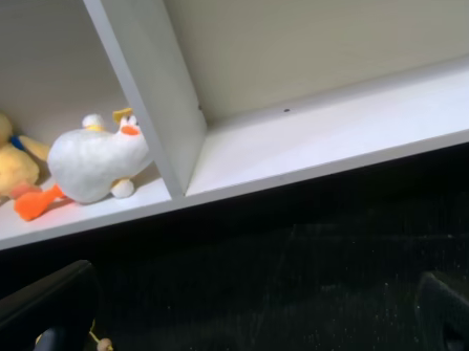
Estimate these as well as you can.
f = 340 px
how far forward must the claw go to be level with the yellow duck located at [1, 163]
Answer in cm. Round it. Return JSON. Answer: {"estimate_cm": 28}
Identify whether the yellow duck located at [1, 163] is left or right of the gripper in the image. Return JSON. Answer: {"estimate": "left"}
